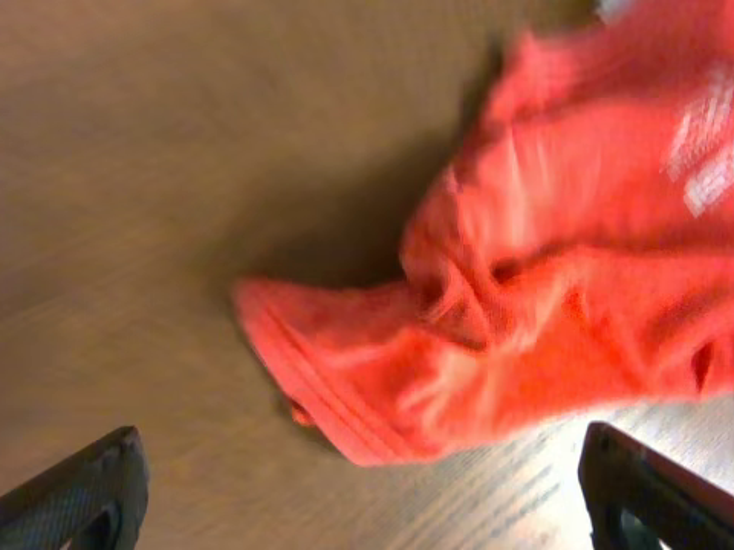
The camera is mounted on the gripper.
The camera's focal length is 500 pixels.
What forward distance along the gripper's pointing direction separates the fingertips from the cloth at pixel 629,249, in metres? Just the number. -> 0.160
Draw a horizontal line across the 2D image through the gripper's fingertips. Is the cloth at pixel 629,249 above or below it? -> above
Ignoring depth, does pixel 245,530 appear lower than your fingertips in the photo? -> yes
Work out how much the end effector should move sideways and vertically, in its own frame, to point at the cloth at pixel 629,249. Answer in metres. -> right 0.134 and down 0.026
